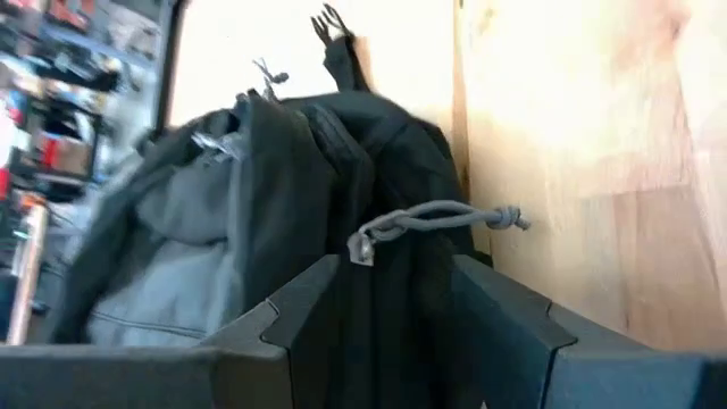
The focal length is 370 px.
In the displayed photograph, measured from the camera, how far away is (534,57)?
7.11 inches

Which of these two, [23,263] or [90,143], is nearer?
[23,263]

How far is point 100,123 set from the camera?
3.717m

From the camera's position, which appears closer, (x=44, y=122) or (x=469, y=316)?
(x=469, y=316)

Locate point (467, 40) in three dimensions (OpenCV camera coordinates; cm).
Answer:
(5.8, -9.5, 20.9)

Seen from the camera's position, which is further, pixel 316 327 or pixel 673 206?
pixel 673 206

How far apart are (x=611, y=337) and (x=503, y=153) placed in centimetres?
13.5

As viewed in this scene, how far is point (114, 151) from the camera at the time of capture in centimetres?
367.7

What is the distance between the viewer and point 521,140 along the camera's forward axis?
7.05 inches

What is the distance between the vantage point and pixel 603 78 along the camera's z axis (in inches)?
6.23

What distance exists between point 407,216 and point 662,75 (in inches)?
4.61

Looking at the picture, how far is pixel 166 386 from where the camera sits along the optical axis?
0.116ft

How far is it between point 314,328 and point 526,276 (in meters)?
0.127

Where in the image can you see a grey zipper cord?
[437, 218]

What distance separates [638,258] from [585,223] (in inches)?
0.90

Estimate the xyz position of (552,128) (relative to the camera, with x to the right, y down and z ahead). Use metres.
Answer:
(0.087, -0.036, 0.170)

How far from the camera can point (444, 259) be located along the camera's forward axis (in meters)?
0.139

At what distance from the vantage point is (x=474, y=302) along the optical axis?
0.090m
